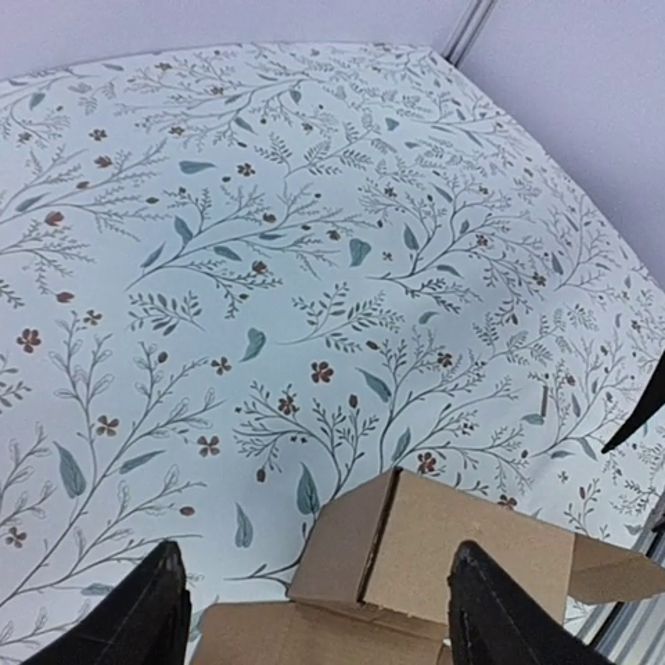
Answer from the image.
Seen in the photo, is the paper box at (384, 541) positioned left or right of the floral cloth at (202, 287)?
right
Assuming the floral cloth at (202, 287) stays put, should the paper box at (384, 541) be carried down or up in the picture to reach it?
up
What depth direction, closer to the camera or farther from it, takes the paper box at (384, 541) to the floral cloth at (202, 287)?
farther
